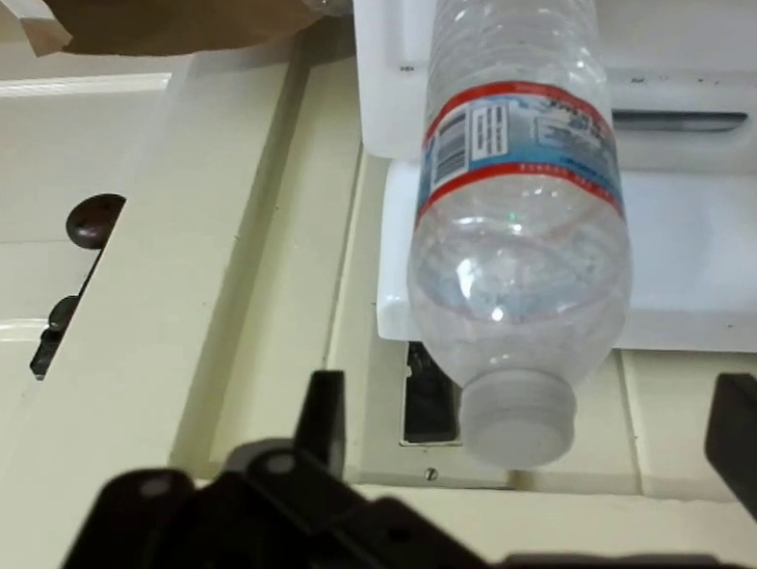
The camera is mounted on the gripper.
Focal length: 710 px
Is the round whitish cap small enough across to fit a 0.05 m opening? (yes/no)
Yes
How far off is the round whitish cap from whoever took this picture (m)?
0.17
I'd like to know the distance between the round whitish cap seen at column 517, row 419 and the blue-and-white wraparound label seen at column 526, row 149. I need it in m.
0.07
